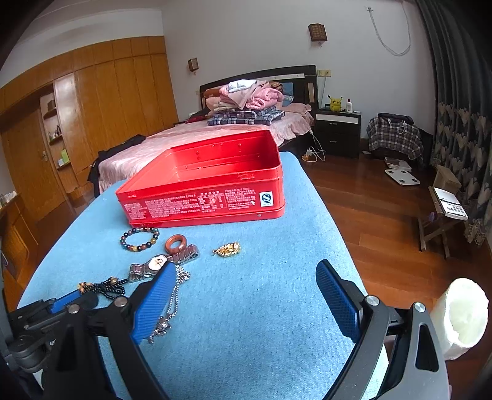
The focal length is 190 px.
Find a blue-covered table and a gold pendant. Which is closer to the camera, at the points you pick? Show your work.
Blue-covered table: at (246, 292), depth ~ 15.7 cm
Gold pendant: at (226, 248), depth ~ 19.9 cm
Comparison: 15.7 < 19.9
Closer to the camera: blue-covered table
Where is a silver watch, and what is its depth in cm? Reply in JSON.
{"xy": [151, 266], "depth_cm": 18.6}
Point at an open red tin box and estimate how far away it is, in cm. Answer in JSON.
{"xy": [209, 187], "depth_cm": 21.7}
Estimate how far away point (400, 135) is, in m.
1.319
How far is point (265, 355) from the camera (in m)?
0.105
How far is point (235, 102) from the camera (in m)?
1.269
